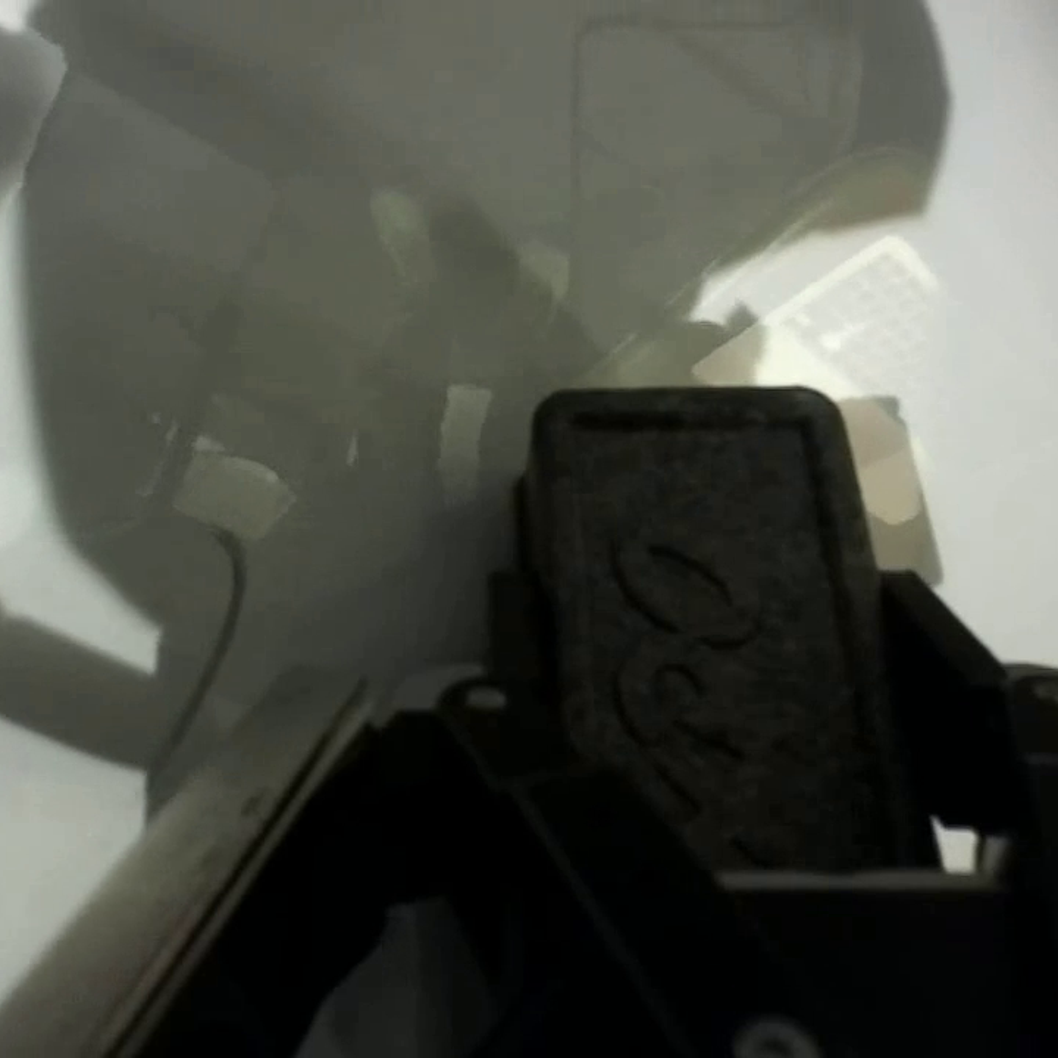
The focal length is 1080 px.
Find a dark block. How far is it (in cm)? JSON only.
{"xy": [706, 587], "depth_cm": 15.0}
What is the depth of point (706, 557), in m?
0.152
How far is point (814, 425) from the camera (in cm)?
16.6
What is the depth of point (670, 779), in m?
0.132
